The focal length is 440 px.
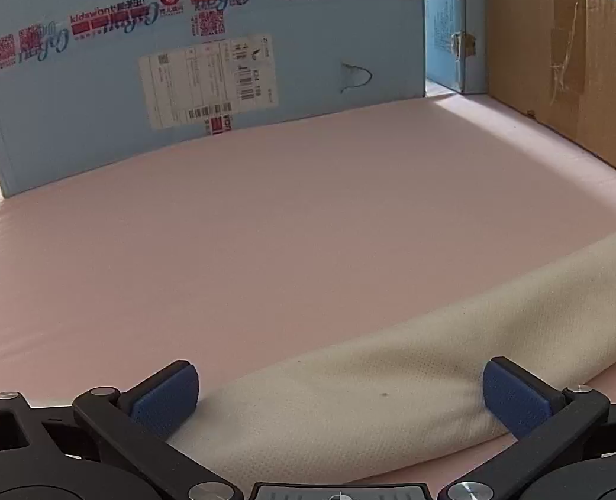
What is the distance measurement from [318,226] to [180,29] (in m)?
0.249

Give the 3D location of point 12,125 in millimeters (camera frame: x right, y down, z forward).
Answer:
(-288, -120, 345)

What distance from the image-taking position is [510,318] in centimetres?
15.9

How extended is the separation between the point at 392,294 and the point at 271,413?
0.293 feet

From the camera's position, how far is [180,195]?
1.032 feet

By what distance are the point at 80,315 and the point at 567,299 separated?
0.231 meters

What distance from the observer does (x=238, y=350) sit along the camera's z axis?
18.2 centimetres

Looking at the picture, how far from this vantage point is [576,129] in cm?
32.9

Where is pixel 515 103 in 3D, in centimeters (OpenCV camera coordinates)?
(22.0, -15.9, 41.8)

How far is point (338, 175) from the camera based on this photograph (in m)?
0.314

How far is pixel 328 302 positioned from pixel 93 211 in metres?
0.219

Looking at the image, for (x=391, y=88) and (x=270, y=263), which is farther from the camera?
(x=391, y=88)

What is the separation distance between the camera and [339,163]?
33.0 centimetres

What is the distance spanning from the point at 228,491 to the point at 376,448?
0.237 feet

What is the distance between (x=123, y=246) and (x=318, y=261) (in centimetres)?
12.8

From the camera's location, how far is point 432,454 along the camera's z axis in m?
0.124

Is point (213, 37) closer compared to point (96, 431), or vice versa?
point (96, 431)

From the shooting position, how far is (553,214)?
0.800 feet

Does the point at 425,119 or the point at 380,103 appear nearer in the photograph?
the point at 425,119

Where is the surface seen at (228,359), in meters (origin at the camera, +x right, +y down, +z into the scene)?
(-0.033, 0.045, 0.177)

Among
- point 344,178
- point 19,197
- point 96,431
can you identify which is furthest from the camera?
point 19,197

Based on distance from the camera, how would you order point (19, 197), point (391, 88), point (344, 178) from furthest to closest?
point (391, 88)
point (19, 197)
point (344, 178)

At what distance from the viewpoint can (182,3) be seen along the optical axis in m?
0.348
